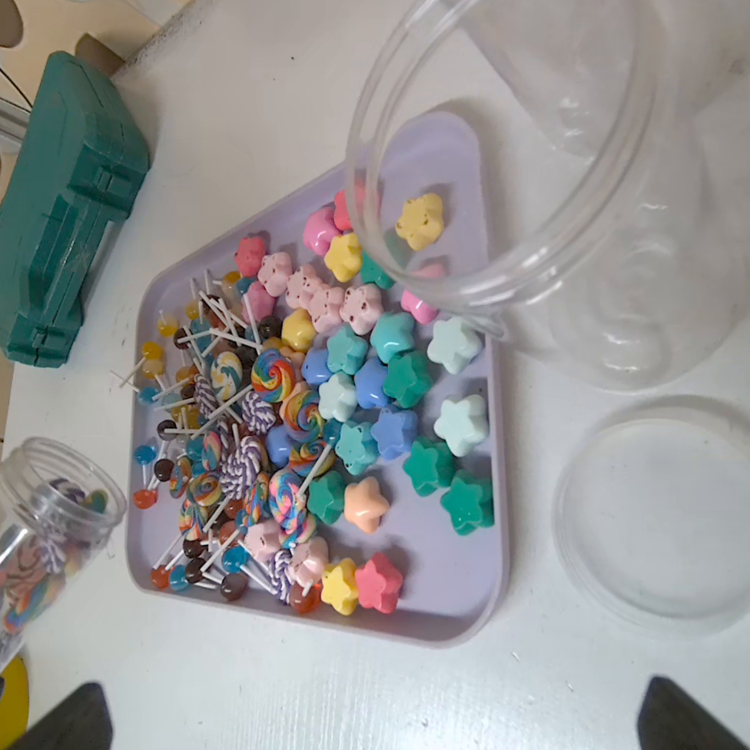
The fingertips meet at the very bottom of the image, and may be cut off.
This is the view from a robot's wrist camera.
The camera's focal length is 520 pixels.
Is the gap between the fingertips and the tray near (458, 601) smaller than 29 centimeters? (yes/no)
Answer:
yes
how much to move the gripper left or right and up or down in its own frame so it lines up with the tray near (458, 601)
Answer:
3.9 centimeters right, 7.2 centimeters down
